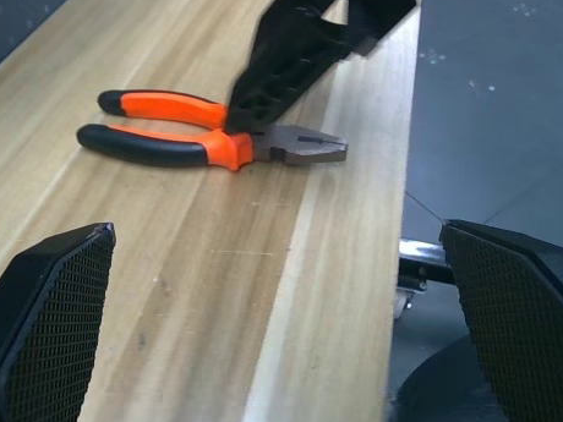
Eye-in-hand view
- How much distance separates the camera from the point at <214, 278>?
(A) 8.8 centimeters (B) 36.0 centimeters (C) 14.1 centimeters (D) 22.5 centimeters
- D
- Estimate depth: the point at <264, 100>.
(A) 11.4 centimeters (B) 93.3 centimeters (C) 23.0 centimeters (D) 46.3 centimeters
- C
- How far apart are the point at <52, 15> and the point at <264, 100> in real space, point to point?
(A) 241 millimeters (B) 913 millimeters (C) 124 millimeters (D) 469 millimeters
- A
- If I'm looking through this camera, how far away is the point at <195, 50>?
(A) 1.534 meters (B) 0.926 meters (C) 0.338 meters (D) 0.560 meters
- C
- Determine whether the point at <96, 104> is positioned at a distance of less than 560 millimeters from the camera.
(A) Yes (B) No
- A
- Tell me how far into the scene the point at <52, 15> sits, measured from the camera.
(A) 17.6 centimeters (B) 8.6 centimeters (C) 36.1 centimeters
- C
